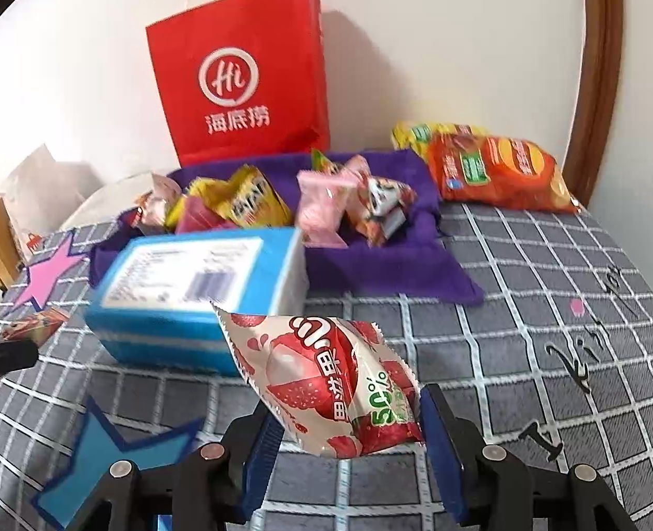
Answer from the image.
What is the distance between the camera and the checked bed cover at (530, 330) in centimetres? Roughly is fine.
20 cm
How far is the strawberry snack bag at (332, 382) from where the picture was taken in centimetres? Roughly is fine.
10 cm
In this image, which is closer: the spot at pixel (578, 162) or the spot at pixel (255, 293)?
the spot at pixel (255, 293)
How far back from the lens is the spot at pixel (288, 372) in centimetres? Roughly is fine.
10 cm
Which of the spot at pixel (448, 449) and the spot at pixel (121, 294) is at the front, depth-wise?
the spot at pixel (448, 449)
